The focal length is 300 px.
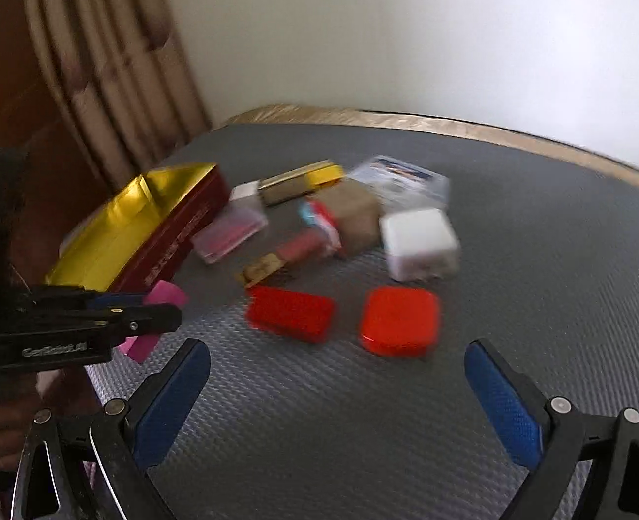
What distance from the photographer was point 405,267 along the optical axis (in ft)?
0.655

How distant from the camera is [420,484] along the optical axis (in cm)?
13.6

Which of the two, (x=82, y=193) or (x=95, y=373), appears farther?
(x=82, y=193)

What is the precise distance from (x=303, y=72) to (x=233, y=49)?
19.4 centimetres

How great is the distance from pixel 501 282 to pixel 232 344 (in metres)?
0.231

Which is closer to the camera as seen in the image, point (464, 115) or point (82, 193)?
point (464, 115)

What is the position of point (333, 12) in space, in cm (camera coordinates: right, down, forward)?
(1.9, -46.8, 43.1)

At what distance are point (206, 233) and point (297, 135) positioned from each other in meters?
0.250

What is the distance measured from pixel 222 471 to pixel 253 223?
230 mm

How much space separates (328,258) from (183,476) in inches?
8.53

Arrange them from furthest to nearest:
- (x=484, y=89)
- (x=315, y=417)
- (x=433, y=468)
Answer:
(x=484, y=89), (x=315, y=417), (x=433, y=468)

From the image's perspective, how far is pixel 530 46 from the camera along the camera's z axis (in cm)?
32.2

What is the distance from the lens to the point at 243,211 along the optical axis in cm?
31.2

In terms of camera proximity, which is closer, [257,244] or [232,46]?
[257,244]

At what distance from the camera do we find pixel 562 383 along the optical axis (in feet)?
0.501

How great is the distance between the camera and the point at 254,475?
0.158 m

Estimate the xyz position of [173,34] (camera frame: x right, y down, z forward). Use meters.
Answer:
(-0.413, -0.609, 0.586)

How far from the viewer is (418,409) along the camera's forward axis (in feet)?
0.559

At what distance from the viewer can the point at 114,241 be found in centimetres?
35.4

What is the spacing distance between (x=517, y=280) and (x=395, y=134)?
0.288 metres

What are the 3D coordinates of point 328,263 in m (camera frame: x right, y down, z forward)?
(0.008, 0.003, 0.262)

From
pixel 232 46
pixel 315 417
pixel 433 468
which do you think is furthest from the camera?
pixel 232 46

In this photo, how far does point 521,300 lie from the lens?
0.686ft
